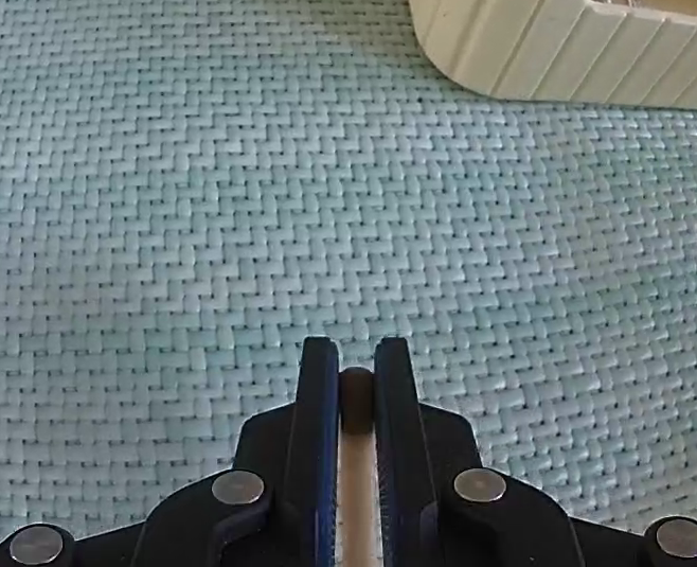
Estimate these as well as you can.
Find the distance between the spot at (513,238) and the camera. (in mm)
193 mm
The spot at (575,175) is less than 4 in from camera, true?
No
